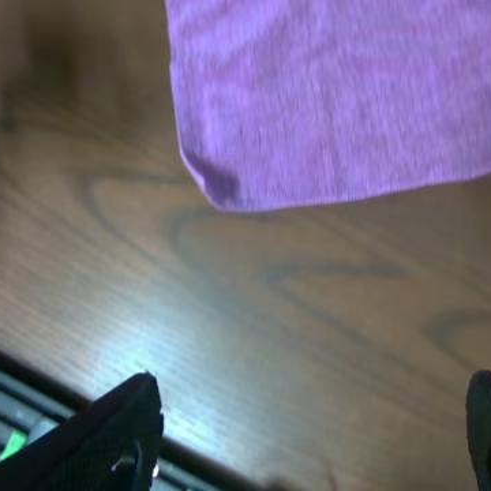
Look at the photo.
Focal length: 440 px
Lining up the fingers on the purple cloth near (349, 100) means moving them 3 centimetres to the right and 3 centimetres up.
Projected onto the approach axis, the distance from the fingertips to the purple cloth near (349, 100) comes to 32 centimetres.
